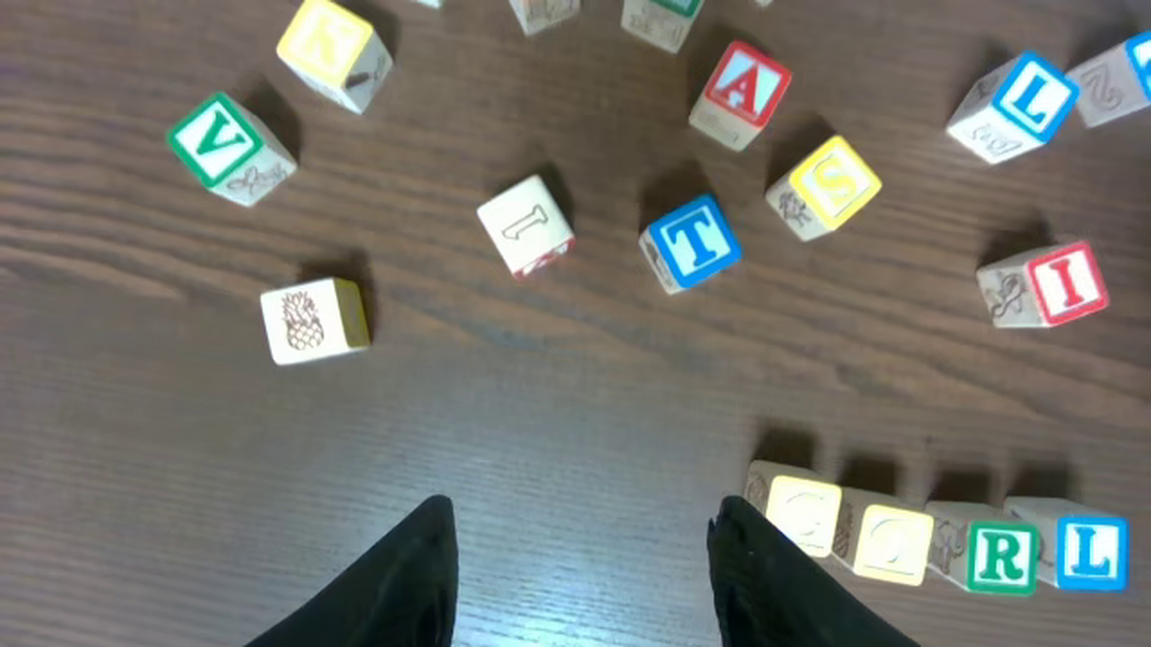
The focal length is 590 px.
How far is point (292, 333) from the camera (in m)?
0.234
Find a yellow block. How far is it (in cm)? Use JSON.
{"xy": [837, 186], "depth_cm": 24.4}
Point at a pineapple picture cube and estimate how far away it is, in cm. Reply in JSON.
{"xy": [313, 311], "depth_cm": 23.5}
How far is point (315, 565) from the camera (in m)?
0.263
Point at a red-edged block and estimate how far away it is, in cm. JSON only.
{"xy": [1065, 275], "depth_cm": 24.6}
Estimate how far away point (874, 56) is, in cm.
27.7
